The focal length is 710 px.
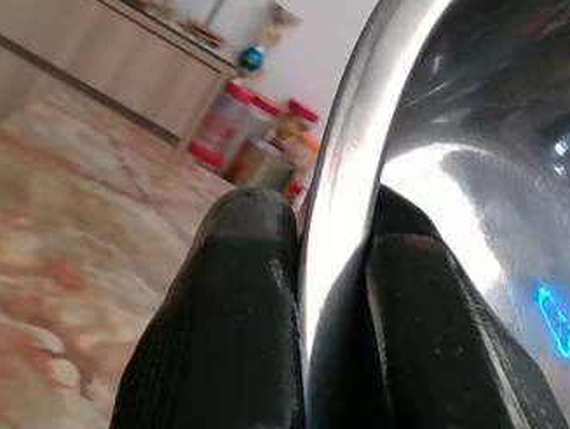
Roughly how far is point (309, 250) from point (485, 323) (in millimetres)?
19

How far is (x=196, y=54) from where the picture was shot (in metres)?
1.316

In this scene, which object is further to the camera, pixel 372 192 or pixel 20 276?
pixel 20 276

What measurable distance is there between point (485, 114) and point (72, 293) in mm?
507

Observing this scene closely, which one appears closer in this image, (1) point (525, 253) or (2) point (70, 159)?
(1) point (525, 253)

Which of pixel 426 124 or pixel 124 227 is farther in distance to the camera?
pixel 124 227

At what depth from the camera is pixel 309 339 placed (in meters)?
0.072

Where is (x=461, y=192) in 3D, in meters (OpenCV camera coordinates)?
(0.038, -0.005, 0.156)

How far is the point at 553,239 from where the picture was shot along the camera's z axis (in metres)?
0.171

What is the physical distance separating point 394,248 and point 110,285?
611mm

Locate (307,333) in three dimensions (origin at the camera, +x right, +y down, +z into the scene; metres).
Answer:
(0.002, 0.012, 0.073)

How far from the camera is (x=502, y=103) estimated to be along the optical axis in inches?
6.08

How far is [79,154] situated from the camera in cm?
93.0

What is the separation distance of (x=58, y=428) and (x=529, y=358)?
0.428 m

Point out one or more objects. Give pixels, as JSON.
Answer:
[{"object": "light wooden sideboard", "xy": [23, 42]}]

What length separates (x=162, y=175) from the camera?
1048 millimetres

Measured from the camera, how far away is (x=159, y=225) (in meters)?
0.874

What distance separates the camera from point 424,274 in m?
0.070
